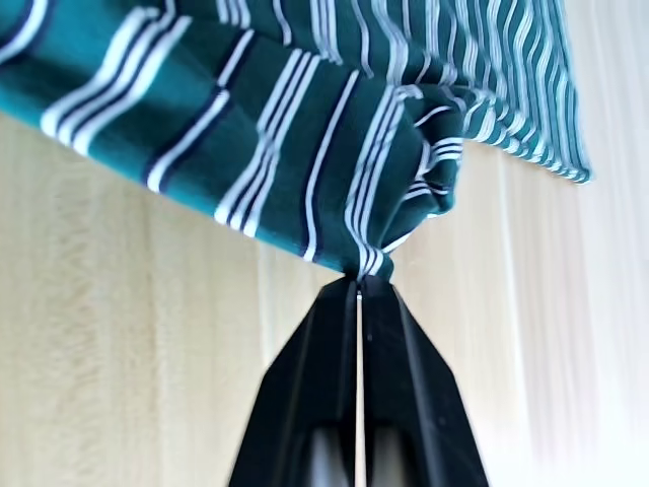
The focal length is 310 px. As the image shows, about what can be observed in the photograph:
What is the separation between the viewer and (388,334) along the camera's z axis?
0.067 m

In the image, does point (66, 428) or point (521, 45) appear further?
point (521, 45)

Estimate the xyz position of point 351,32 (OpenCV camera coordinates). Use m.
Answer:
(0.010, -0.104, 0.142)

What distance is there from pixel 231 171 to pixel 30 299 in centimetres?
7.7

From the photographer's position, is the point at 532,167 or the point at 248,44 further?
the point at 532,167

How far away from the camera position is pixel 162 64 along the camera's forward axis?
0.379ft

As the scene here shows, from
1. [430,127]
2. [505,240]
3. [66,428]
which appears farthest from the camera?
[505,240]

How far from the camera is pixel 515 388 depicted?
221mm

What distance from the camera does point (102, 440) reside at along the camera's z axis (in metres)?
0.105

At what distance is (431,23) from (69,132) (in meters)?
0.193

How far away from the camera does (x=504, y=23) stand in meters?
0.239

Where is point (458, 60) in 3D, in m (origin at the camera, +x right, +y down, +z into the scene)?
(0.082, -0.125, 0.193)

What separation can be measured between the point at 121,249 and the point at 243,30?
10.0cm

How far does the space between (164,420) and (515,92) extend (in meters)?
0.302

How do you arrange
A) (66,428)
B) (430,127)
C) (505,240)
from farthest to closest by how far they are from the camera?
(505,240)
(430,127)
(66,428)

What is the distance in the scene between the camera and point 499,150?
22.9 cm

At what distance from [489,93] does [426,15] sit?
66mm

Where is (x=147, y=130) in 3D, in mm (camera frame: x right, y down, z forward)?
(-66, -47, 113)

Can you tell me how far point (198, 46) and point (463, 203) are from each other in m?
0.168

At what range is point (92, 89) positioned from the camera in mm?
107

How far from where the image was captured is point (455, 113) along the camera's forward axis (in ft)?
0.563

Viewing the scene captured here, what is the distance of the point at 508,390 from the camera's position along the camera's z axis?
0.216m
